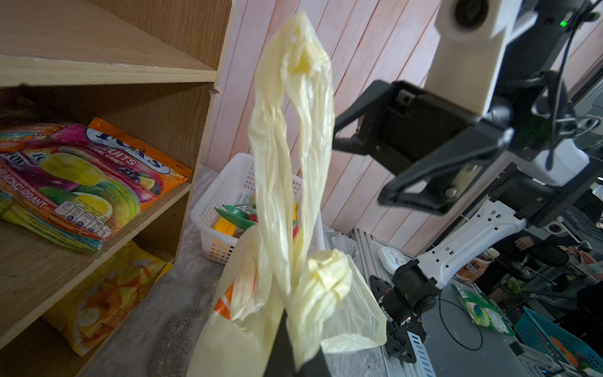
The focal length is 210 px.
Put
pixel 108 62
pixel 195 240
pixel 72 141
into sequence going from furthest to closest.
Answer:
pixel 195 240 > pixel 72 141 > pixel 108 62

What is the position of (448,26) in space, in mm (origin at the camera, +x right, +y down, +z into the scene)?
(100, -102, 137)

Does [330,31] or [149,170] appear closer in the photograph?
[149,170]

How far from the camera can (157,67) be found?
6.17 inches

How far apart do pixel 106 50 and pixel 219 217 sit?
389 millimetres

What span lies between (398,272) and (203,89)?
514mm

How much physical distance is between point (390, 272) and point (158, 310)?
617mm

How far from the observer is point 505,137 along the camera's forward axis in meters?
0.137

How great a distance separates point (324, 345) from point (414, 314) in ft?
1.255

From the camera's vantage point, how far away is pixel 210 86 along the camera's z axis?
0.253 metres

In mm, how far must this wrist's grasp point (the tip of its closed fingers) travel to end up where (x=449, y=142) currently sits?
141

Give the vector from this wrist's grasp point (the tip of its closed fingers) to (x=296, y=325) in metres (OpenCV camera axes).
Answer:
(0.001, -0.009, -0.021)

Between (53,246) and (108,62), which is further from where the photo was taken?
(53,246)

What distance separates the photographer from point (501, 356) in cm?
59.7

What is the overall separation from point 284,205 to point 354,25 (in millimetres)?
661

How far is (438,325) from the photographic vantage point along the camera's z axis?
1.908ft

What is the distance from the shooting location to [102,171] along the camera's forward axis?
0.213 meters

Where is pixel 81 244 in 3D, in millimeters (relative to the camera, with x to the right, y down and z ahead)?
(-178, 39, 175)

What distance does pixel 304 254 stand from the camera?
90 mm

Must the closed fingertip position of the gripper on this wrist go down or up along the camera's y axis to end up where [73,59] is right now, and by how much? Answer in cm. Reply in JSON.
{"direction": "up", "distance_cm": 11.3}

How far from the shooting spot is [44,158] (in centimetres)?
19.7

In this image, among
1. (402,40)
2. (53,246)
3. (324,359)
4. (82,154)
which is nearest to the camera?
(324,359)

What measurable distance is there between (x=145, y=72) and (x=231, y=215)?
0.333 metres

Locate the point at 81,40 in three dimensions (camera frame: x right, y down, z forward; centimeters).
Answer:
(-13.4, -9.1, 13.2)

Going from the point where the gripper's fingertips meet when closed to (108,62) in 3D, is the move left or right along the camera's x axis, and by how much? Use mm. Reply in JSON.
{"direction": "left", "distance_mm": 107}

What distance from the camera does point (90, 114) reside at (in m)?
0.283

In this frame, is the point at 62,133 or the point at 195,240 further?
the point at 195,240
